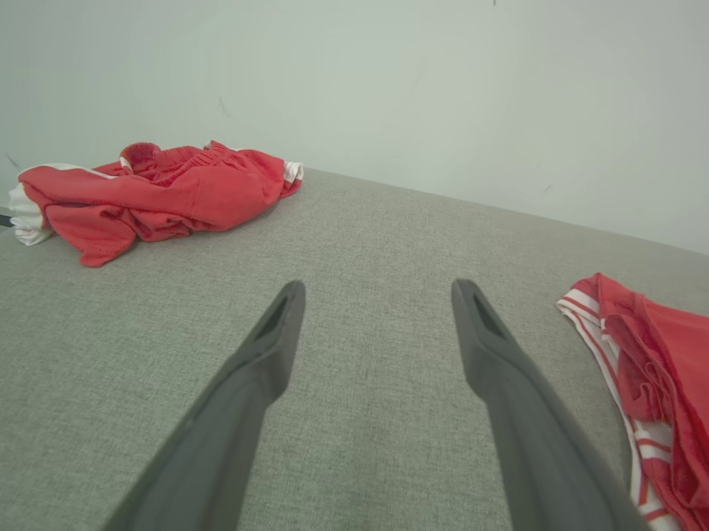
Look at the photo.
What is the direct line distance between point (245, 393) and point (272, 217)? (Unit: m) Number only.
0.285
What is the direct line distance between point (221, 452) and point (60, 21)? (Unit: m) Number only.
0.838
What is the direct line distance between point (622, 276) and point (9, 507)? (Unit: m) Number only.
0.475
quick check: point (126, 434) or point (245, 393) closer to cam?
point (245, 393)
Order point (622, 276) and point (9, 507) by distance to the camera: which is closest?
point (9, 507)
